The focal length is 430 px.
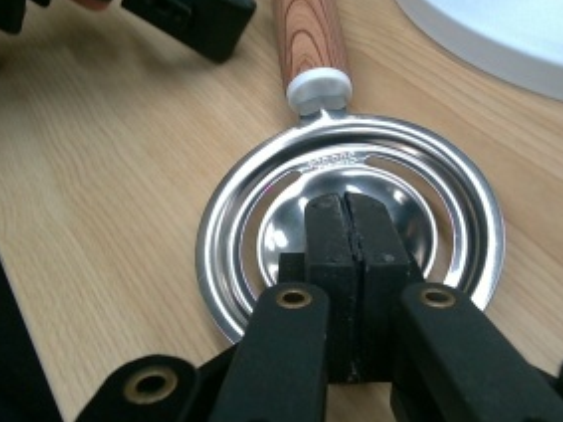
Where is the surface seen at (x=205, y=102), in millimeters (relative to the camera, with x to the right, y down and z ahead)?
(-27, -39, 160)

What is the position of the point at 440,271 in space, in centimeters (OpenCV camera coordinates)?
(3.4, 1.3, 9.0)

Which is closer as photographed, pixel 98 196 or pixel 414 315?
pixel 414 315

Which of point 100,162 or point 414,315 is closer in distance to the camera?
point 414,315

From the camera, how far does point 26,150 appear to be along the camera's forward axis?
16.6 cm

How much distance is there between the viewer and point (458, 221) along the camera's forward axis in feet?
0.302

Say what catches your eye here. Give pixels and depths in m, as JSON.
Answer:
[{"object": "bowl", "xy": [285, 233], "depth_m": 0.101}, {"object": "white collar", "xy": [319, 90], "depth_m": 0.115}]

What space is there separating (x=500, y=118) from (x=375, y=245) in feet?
0.258

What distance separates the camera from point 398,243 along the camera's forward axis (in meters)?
0.080

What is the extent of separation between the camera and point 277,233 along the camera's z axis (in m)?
0.101

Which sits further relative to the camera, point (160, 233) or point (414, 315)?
point (160, 233)

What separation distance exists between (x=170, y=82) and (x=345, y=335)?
0.424 feet

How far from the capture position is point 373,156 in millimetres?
102

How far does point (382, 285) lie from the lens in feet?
0.247

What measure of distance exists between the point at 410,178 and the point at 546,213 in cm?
4.2

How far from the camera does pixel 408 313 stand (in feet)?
0.218

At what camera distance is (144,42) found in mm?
189

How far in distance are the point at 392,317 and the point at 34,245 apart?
116mm
